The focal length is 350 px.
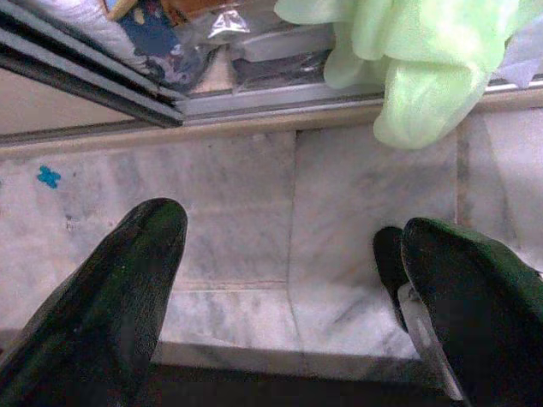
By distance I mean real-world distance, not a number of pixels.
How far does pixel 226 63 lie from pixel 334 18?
0.858 feet

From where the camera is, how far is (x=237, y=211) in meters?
0.695

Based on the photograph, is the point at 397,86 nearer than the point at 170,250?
No

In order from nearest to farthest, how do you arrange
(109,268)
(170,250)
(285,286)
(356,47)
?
(109,268) → (170,250) → (356,47) → (285,286)

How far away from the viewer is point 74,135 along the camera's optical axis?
69.7 centimetres

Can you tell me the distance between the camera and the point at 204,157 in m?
0.700

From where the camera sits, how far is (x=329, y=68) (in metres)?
0.479

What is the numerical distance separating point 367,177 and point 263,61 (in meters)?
0.267

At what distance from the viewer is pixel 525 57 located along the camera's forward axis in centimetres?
37.6

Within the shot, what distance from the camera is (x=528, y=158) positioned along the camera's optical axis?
56.1 cm

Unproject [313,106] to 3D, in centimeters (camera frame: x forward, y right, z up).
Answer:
(55.9, 6.7, 15.5)

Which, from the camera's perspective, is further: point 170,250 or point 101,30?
point 101,30

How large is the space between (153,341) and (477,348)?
2.71 inches

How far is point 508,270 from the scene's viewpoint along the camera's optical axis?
0.219 ft

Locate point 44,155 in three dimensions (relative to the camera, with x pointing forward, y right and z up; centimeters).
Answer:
(78.5, -50.8, 10.8)

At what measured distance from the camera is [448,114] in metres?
0.341

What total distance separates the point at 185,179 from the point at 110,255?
665 mm

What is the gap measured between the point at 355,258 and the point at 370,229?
6.0 cm

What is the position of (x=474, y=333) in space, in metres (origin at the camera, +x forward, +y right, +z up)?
(0.071, 0.041, -0.027)

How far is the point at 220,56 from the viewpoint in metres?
0.546

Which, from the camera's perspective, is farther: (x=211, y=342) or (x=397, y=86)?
(x=211, y=342)

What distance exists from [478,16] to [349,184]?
397 mm

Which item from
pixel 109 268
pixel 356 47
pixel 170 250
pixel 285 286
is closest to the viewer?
pixel 109 268
